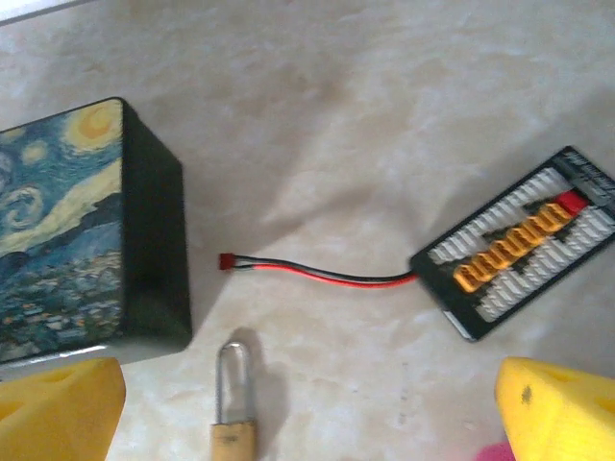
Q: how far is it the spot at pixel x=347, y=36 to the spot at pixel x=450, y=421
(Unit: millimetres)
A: Close to 338 millimeters.
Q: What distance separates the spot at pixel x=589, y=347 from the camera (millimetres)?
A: I'd say 233 millimeters.
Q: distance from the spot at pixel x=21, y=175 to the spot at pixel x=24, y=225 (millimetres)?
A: approx 42 millimeters
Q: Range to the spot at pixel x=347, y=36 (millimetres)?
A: Its depth is about 363 millimeters.
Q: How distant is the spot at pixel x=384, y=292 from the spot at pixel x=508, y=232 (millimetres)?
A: Approximately 91 millimeters.
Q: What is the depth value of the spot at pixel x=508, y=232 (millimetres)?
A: 246 millimeters.
